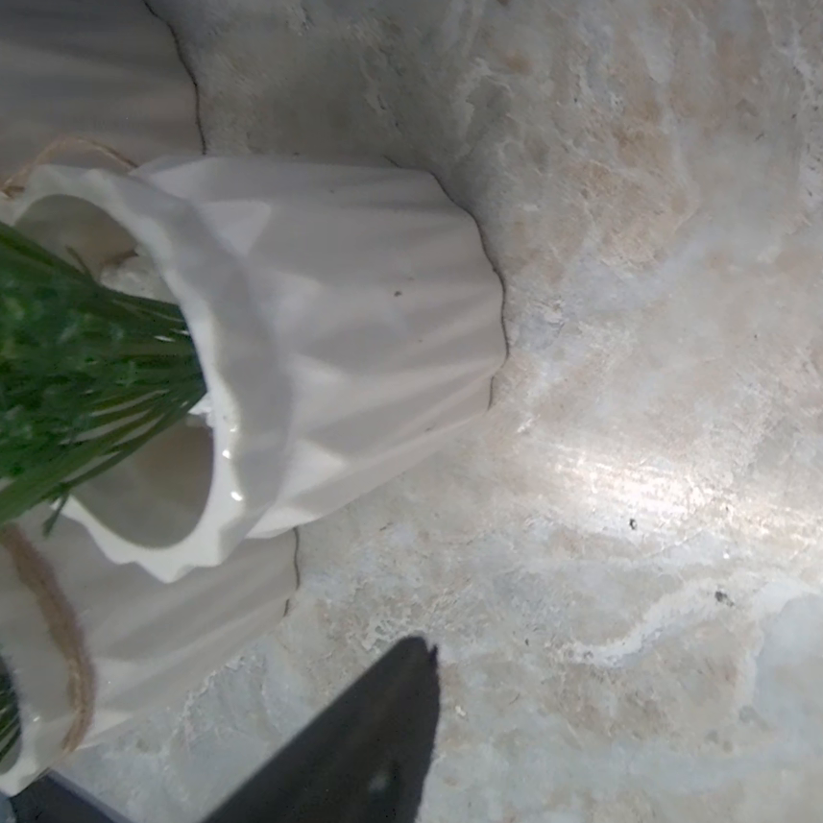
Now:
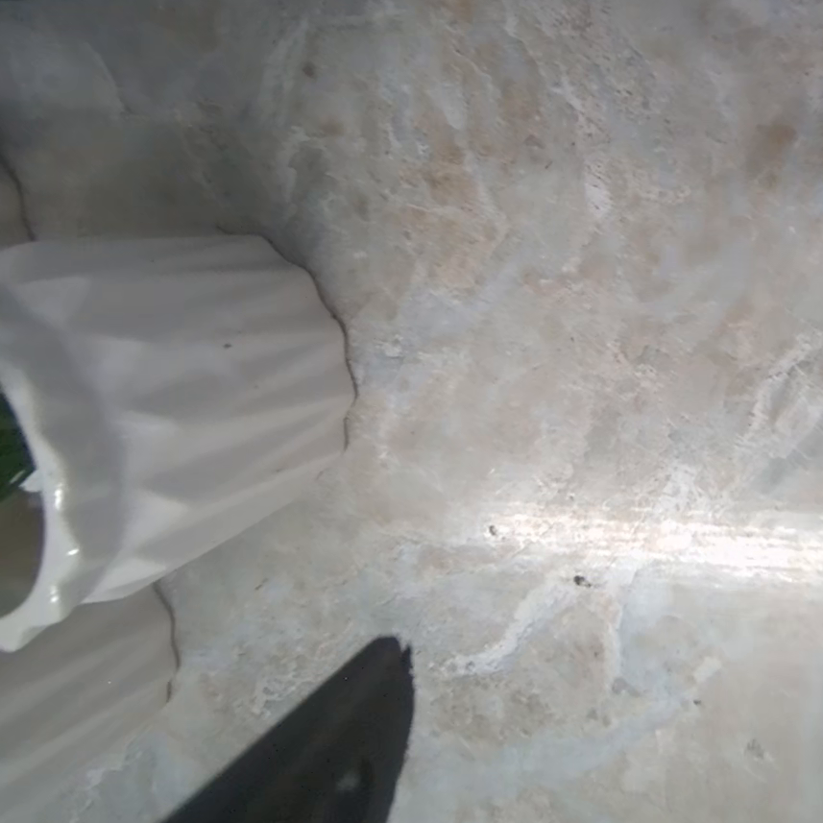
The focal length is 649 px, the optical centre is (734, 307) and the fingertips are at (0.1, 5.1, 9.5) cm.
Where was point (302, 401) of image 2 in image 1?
[460, 360]
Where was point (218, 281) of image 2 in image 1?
[392, 221]
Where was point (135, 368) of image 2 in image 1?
[311, 309]
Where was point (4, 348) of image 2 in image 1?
[189, 273]
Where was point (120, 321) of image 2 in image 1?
[300, 255]
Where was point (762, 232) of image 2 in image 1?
out of view
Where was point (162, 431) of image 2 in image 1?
[331, 381]
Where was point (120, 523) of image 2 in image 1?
[282, 473]
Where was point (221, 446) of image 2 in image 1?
[383, 401]
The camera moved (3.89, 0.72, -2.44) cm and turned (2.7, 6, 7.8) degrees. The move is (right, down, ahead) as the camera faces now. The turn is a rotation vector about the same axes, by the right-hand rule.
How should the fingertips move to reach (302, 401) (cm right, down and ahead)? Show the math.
Match in image 1: (460, 360)
Lens distortion: small
Without the rotation = (460, 360) rotated by (-2.7, -6, -7.8) degrees = (387, 438)
Disparity in x = 387 − 302 = 85 px
Pixels from centre = 387 − 734 = -347 px
Depth = (focal length × move right − pixels from centre × move ahead) ÷ disparity = (649 × 3.89 − (-347) × (-2.44)) ÷ 85 = (2524.61 − 846.68) ÷ 85 = 1677.93 ÷ 85 = 19.7 cm
Right of the camera = (x − centre x) × depth ÷ focal length = (302 − 734) × 19.7 ÷ 649 = -13.1 cm
Down from the camera = (y − centre y) × depth ÷ focal length = (401 − 307) × 19.7 ÷ 649 = 2.9 cm
From the fingertips = (right, down, depth) − fingertips = (-13.1, 2.9, 19.7) − (0.1, 5.1, 9.5) = (-13.2, -2.2, 10.2) cm
Between the fingers? no
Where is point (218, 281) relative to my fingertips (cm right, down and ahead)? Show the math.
Match in image 1: (392, 221)
Lens distortion: small
Without the rotation = (392, 221) rotated by (-2.7, -6, -7.8) degrees = (294, 302)
Disparity in x = 294 − 218 = 76 px
Pixels from centre = 294 − 734 = -440 px
Depth = (focal length × move right − pixels from centre × move ahead) ÷ disparity = (649 × 3.89 − (-440) × (-2.44)) ÷ 76 = (2524.61 − 1073.6) ÷ 76 = 1451.01 ÷ 76 = 19.1 cm
Right of the camera = (x − centre x) × depth ÷ focal length = (218 − 734) × 19.1 ÷ 649 = -15.2 cm
Down from the camera = (y − centre y) × depth ÷ focal length = (281 − 307) × 19.1 ÷ 649 = -0.8 cm
From the fingertips = (right, down, depth) − fingertips = (-15.2, -0.8, 19.1) − (0.1, 5.1, 9.5) = (-15.3, -5.9, 9.6) cm
Between the fingers? no
